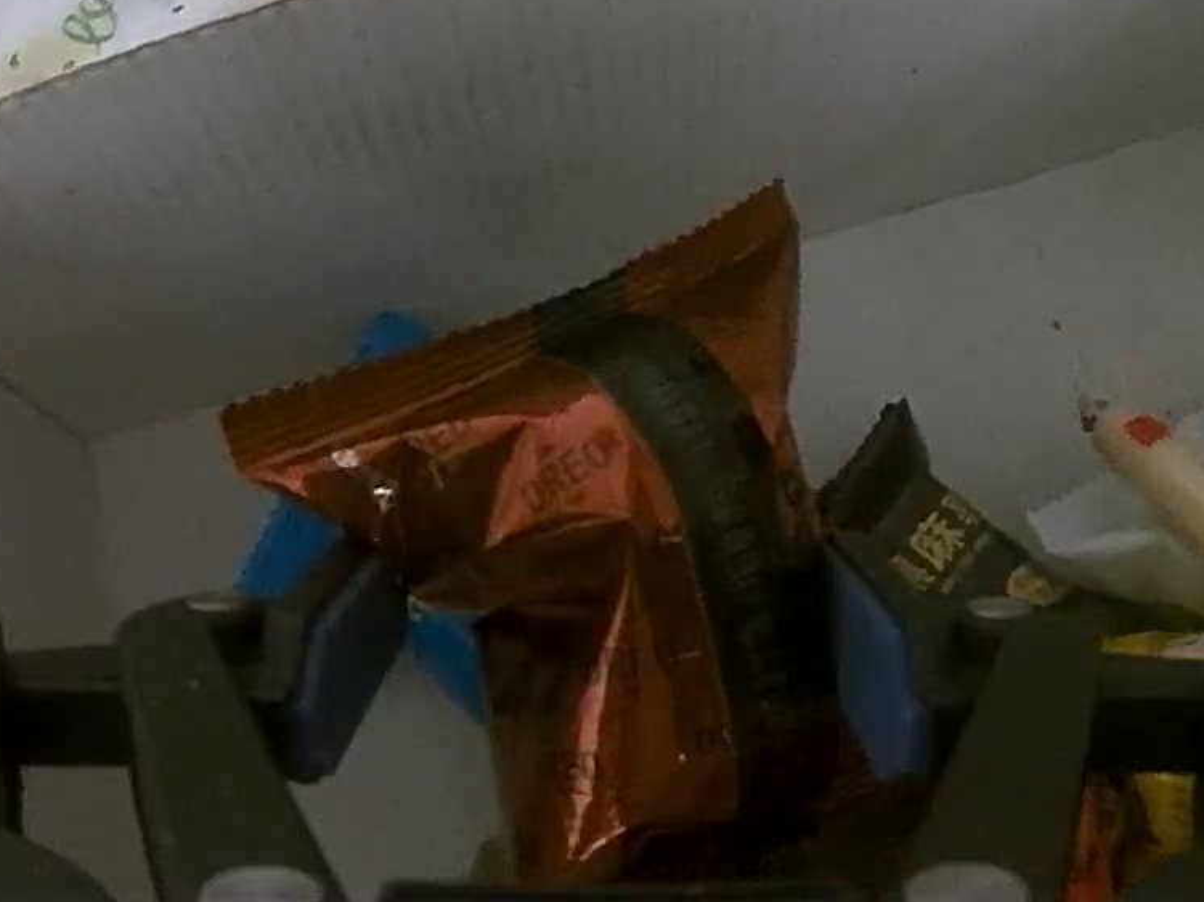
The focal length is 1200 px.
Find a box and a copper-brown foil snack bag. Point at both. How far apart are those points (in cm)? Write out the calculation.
Box: pixel (1174, 113), depth ≈ 23.8 cm
Copper-brown foil snack bag: pixel (585, 474), depth ≈ 13.1 cm
Difference across the image ≈ 13.6 cm
Depth difference = 23.8 − 13.1 = 10.7 cm
Distance = √(difference across the image² + depth difference²) = √(13.6² + 10.7²) = 17.3 cm
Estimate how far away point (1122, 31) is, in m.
0.203
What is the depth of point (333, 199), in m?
0.181
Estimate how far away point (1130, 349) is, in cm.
23.0
